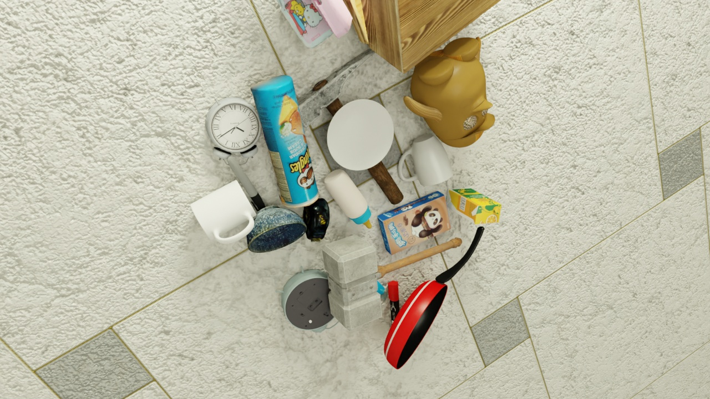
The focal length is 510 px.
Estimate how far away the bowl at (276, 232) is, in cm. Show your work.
Edge pixels: (248, 233), (304, 233)
True size parallel to the image plane ≈ 10.6 cm
Size in pixels = 304 - 248 = 56 px
Depth = focal length · true size / size in pixels = 510 · 10.6 / 56 = 96.5 cm
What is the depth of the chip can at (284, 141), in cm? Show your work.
Edge pixels: (272, 77), (304, 206)
True size parallel to the image plane ≈ 23.4 cm
Size in pixels = √((304 - 272)² + (206 - 77)²) = 133 px
Depth = focal length · true size / size in pixels = 510 · 23.4 / 133 = 89.7 cm
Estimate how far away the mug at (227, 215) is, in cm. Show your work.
Edge pixels: (201, 227), (249, 200)
True size parallel to the image plane ≈ 9.7 cm
Size in pixels = √((249 - 201)² + (227 - 200)²) = 55 px
Depth = focal length · true size / size in pixels = 510 · 9.7 / 55 = 89.9 cm
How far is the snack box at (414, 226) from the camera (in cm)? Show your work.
Edge pixels: (382, 236), (447, 209)
True size parallel to the image plane ≈ 15.1 cm
Size in pixels = √((447 - 382)² + (236 - 209)²) = 70 px
Depth = focal length · true size / size in pixels = 510 · 15.1 / 70 = 110.0 cm
